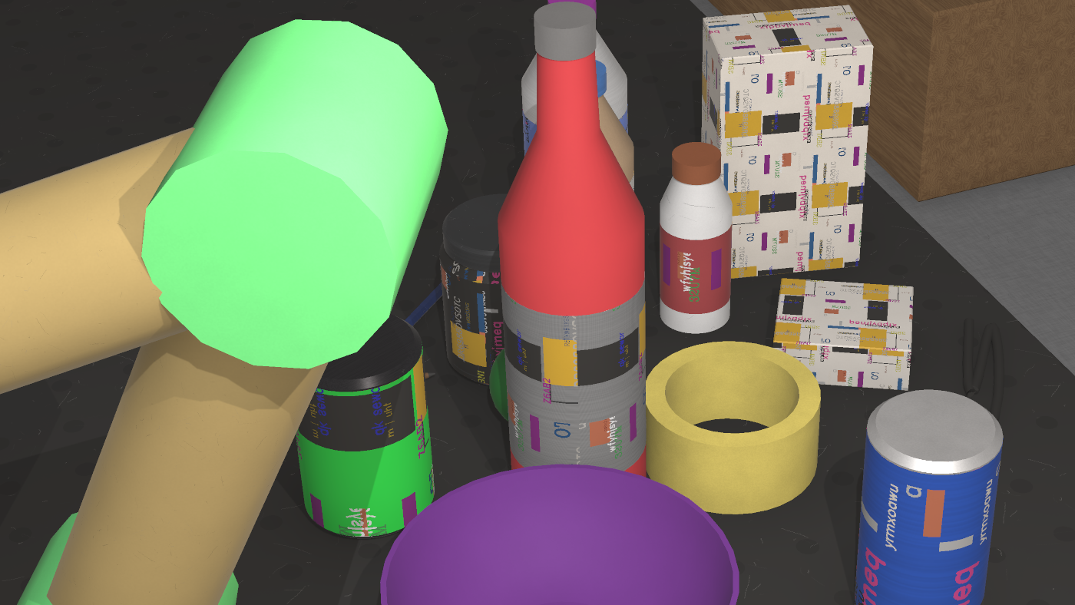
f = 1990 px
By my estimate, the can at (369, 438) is 1.06 metres from the camera.
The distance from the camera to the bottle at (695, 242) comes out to 1.22 metres.
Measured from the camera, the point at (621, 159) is 1.20 metres away.
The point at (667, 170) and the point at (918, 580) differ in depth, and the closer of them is the point at (918, 580).
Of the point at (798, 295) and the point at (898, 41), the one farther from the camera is the point at (898, 41).
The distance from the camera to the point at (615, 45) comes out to 1.60 metres.
